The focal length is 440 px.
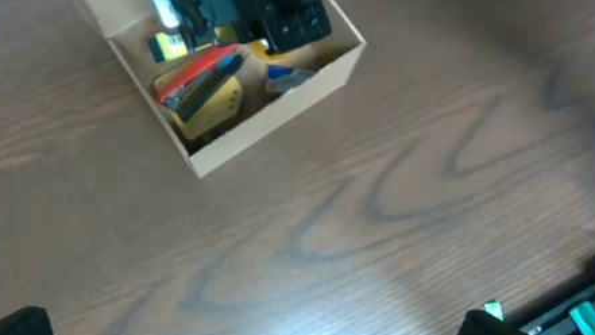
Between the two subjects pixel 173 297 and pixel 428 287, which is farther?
pixel 428 287

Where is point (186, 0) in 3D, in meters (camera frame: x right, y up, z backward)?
(-0.071, 0.106, -0.275)

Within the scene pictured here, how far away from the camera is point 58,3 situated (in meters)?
0.486

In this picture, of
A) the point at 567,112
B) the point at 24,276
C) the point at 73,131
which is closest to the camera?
the point at 24,276

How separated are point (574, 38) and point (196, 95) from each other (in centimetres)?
43.4

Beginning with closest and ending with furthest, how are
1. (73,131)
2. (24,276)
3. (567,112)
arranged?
1. (24,276)
2. (73,131)
3. (567,112)

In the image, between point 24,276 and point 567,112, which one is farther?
point 567,112

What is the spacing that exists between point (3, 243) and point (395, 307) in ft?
1.359

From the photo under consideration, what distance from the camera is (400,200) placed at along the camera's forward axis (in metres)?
0.479

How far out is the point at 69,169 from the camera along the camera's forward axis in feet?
1.474

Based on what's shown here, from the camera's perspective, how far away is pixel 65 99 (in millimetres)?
464

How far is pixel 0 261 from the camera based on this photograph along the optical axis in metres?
0.423

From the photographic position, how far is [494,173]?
0.495m

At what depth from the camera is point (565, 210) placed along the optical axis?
494 millimetres

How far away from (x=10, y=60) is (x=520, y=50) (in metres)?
0.581

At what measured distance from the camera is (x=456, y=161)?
0.494 meters

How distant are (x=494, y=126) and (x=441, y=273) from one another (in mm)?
172

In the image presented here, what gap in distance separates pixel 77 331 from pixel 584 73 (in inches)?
24.32

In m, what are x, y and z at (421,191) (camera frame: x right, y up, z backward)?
(0.130, -0.026, -0.483)

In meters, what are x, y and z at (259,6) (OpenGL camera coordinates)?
(-0.028, 0.114, -0.310)

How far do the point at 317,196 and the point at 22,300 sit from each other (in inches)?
12.82

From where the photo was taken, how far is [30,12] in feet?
1.577
